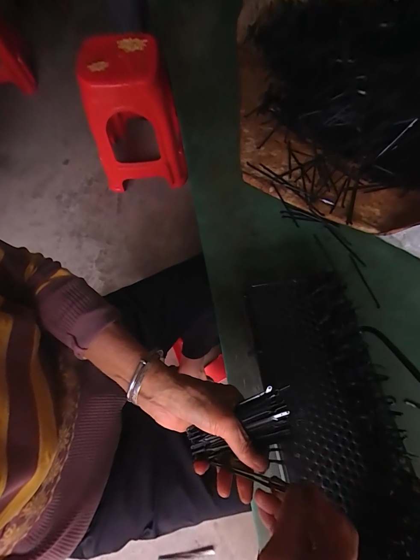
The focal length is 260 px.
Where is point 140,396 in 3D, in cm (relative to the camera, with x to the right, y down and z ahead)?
(-7.3, 12.1, 27.5)

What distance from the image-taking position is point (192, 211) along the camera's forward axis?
1.200 metres

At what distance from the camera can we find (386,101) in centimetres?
53.6

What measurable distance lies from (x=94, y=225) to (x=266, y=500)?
49.60 inches

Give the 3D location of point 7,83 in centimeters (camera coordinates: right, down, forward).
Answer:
(-112.5, -109.2, 146.9)

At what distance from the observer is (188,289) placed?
0.614 m

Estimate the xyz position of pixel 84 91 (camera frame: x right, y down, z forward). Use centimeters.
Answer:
(-46.6, -69.9, 98.1)

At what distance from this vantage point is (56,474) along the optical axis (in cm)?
30.6

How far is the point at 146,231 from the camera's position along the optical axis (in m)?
1.230

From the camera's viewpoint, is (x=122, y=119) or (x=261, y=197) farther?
(x=122, y=119)

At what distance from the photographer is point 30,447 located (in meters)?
0.246

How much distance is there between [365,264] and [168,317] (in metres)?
0.465

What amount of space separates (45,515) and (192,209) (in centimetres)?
108.5

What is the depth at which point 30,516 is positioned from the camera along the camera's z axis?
11.32 inches

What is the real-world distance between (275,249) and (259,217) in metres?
0.104

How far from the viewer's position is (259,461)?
0.267m

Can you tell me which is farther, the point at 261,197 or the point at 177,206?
the point at 177,206

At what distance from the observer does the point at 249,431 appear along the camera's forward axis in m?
0.281

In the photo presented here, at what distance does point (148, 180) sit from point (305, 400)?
3.914 feet

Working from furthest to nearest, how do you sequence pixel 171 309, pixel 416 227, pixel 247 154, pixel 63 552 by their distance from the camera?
1. pixel 171 309
2. pixel 247 154
3. pixel 416 227
4. pixel 63 552

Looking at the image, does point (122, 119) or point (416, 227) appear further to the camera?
point (122, 119)

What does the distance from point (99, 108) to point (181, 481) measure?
117.9cm

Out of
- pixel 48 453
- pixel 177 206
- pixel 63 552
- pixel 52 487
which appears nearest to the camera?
pixel 48 453
